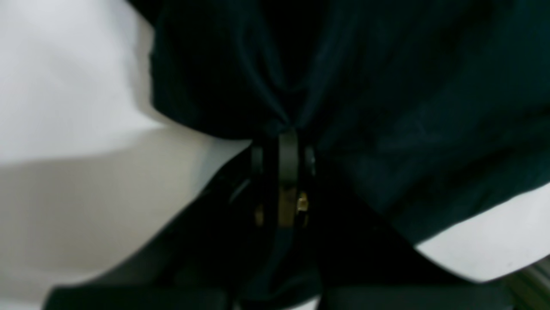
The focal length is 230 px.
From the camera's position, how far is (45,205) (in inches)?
4.51

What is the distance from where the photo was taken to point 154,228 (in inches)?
4.92

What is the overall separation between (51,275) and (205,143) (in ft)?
0.388

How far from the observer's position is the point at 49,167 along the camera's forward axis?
109 mm

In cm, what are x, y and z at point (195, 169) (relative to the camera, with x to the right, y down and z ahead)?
(-4.2, 0.6, 11.7)

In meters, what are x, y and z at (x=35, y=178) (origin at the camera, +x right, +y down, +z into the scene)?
(-0.117, 0.010, 0.110)

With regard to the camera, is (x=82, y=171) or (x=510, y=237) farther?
(x=510, y=237)

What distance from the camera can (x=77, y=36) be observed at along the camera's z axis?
0.093 meters

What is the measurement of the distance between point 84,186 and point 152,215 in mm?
35

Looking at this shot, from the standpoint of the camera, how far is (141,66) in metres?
0.100

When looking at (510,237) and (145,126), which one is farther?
(510,237)

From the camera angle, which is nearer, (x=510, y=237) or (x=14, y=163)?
(x=14, y=163)

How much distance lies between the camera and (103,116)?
10.4cm

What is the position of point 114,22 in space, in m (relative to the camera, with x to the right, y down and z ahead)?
(-0.068, -0.055, 0.094)

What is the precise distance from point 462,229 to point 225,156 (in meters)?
0.168

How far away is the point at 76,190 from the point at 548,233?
1.039ft

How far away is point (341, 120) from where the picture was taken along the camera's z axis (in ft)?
0.392

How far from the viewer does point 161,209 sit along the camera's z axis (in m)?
0.122

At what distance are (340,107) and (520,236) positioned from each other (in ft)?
0.582

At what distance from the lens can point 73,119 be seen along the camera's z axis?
0.336 ft
